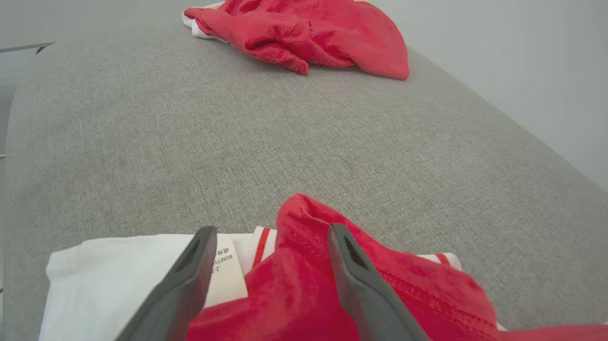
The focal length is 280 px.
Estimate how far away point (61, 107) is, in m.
0.23
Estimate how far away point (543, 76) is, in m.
0.39
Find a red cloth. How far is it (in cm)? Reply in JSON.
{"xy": [334, 33], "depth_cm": 26.5}
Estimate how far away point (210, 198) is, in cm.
17.0
